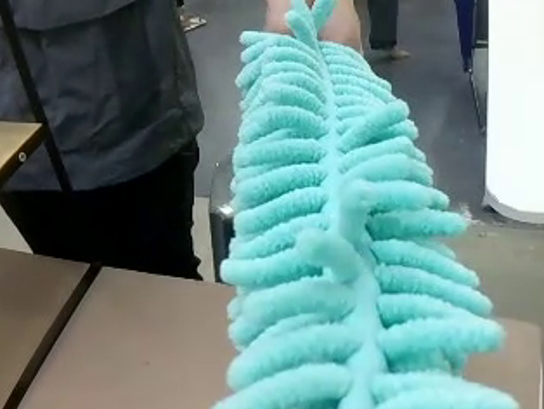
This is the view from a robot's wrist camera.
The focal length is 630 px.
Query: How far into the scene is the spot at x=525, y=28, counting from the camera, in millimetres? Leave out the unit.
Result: 889
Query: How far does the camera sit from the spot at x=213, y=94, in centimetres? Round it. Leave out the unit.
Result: 261
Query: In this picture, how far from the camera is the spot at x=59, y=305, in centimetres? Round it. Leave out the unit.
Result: 55
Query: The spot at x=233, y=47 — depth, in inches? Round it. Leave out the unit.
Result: 116
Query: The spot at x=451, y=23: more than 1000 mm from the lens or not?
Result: Yes
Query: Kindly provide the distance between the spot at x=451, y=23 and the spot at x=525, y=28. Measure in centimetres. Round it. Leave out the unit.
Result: 204
